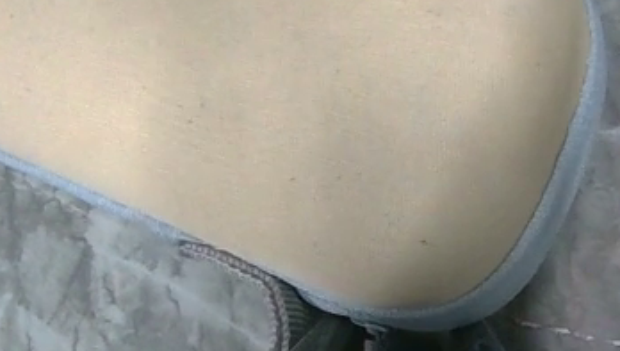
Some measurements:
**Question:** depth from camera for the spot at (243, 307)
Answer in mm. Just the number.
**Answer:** 172

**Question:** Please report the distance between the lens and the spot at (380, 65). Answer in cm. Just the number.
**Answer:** 11.4

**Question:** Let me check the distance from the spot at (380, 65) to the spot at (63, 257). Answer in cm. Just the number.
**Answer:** 11.3

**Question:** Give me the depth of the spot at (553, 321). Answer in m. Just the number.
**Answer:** 0.143

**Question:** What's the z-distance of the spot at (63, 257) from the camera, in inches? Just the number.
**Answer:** 7.7

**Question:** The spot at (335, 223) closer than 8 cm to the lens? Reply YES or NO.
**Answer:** NO

